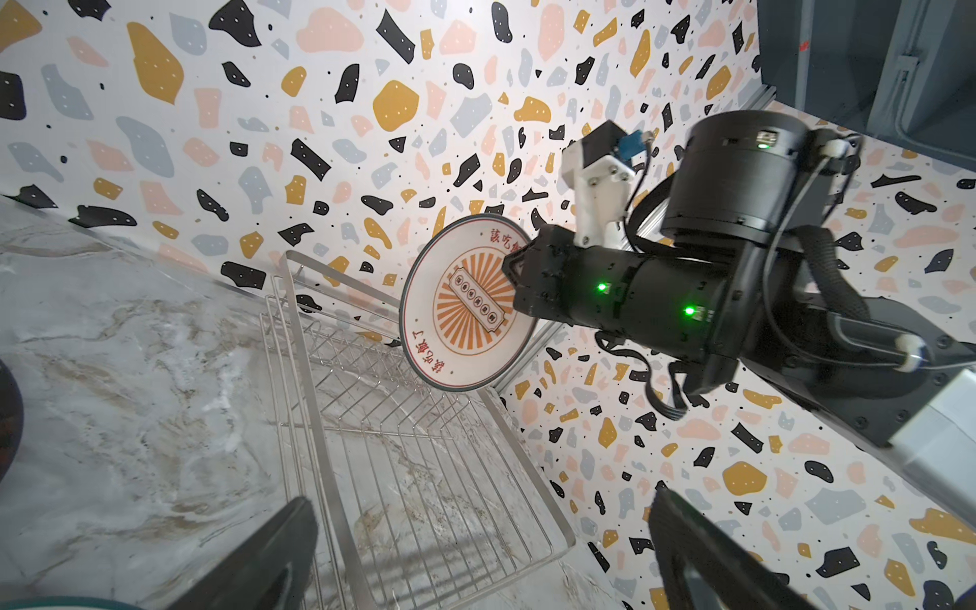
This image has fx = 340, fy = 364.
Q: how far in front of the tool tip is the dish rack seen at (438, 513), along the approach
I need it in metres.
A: 0.223 m
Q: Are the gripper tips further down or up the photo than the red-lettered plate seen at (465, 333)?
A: down
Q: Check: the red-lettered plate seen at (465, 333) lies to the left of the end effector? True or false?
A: true
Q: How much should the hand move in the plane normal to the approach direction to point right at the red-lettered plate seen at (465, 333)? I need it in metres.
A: 0.016 m left, 0.081 m down
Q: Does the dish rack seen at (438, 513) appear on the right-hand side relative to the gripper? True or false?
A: false
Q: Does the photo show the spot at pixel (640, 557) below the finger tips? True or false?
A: true
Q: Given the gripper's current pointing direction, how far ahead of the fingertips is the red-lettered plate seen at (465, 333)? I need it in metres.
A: 0.238 m
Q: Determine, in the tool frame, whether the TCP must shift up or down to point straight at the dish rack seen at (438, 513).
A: down
